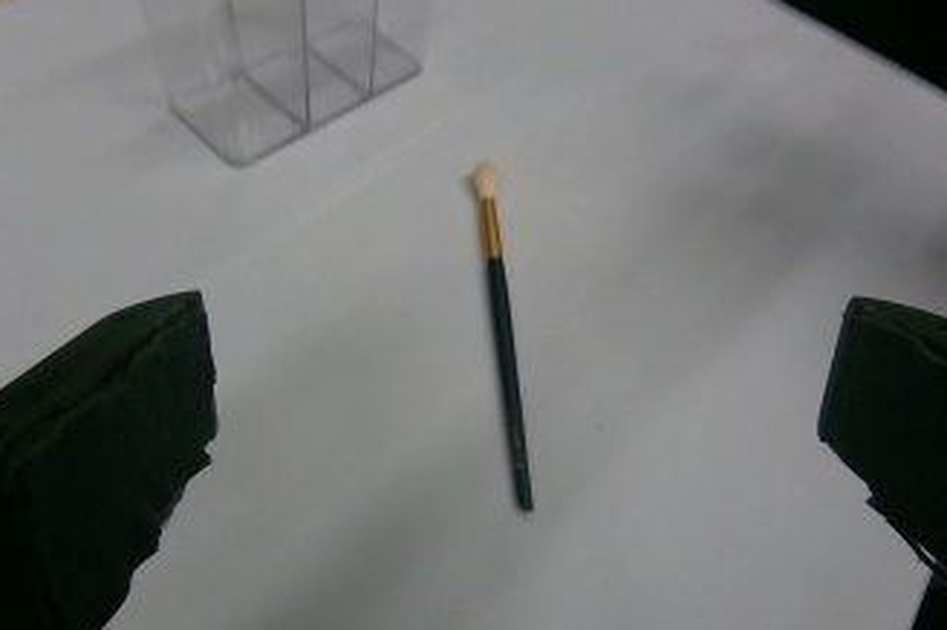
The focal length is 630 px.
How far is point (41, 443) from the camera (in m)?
0.057
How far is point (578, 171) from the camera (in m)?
0.327
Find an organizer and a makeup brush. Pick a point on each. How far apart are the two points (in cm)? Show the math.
Organizer: pixel (287, 27), depth ≈ 25.9 cm
Makeup brush: pixel (486, 177), depth ≈ 30.4 cm
Offset across the image ≈ 10.0 cm
Depth offset = 30.4 - 25.9 = 4.5 cm
Distance = √(offset across the image² + depth offset²) = √(10.0² + 4.5²) = 11.0 cm
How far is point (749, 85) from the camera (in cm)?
39.3
